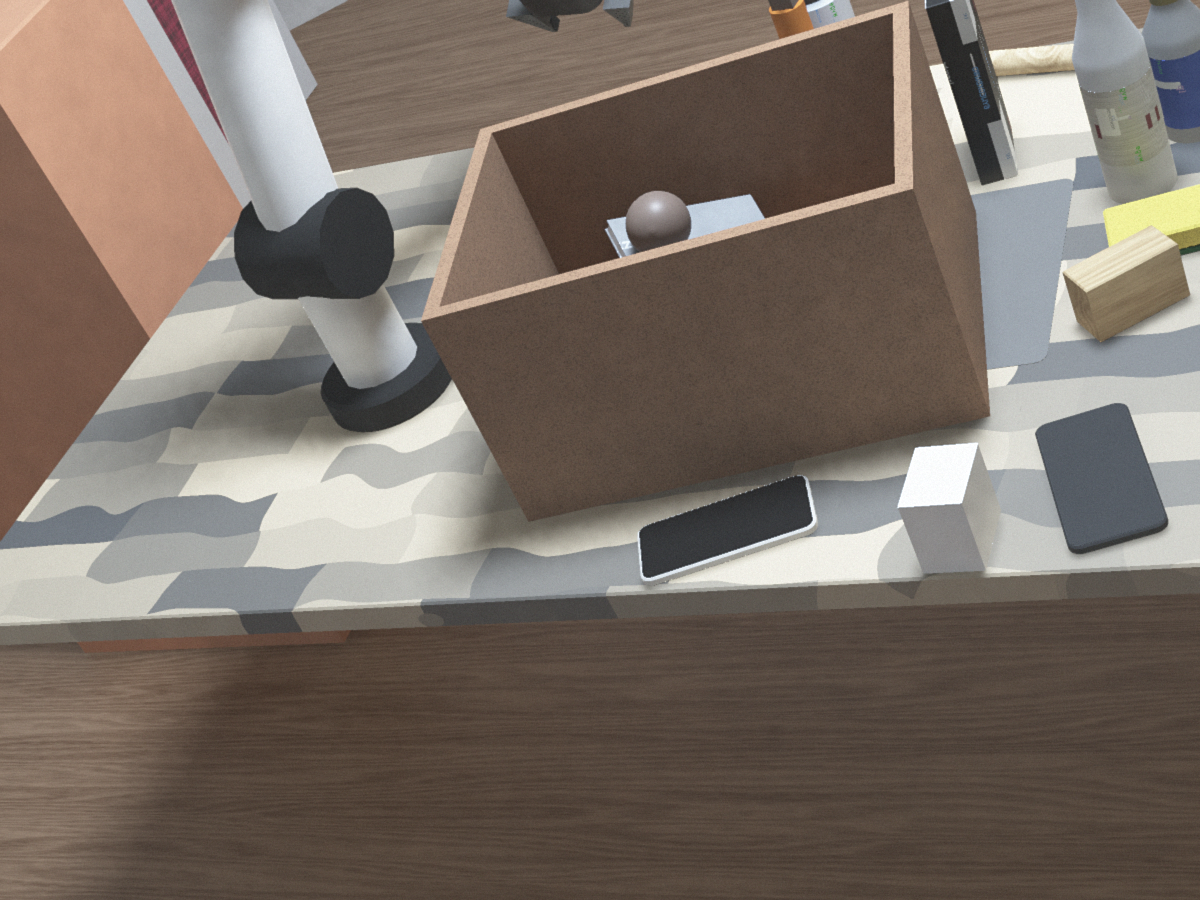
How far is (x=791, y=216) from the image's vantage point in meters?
1.459

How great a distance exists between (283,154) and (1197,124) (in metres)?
0.808

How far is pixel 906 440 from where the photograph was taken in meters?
1.565

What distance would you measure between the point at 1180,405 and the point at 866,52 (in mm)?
422

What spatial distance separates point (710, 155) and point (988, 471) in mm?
429

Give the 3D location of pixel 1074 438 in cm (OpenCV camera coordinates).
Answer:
(35.8, -0.9, 147.8)

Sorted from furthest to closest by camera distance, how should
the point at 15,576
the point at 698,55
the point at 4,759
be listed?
the point at 698,55, the point at 4,759, the point at 15,576

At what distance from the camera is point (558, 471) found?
1.634 m

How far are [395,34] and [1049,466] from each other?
3153 mm

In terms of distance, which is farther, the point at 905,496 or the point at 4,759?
the point at 4,759

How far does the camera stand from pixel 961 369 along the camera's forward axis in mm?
1523

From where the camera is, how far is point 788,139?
1737mm

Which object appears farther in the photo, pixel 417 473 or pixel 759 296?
pixel 417 473

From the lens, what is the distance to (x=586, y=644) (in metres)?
2.517

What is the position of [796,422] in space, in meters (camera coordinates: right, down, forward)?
(0.158, -0.022, 1.573)

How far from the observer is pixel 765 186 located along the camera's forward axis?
177.0 centimetres

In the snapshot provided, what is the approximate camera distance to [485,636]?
2.608 m
